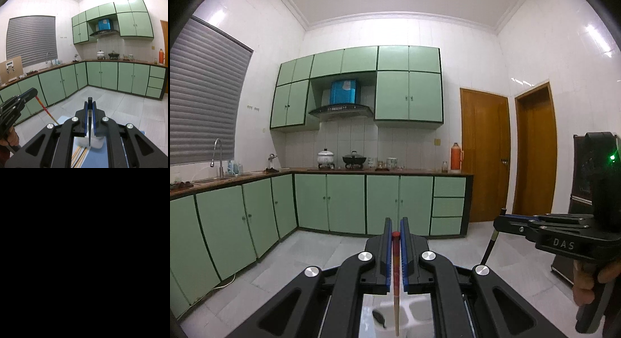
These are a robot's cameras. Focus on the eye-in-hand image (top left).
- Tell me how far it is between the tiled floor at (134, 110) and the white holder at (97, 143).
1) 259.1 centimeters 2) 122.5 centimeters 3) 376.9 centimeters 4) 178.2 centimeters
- 2
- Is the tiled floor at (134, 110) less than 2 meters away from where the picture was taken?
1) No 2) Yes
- 2
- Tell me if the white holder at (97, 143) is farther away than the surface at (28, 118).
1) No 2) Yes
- 1
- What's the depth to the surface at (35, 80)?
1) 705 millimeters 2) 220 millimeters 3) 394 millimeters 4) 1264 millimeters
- 4
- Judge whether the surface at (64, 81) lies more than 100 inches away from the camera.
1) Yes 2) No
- 2
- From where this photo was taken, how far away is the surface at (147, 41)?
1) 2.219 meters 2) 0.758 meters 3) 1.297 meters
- 3
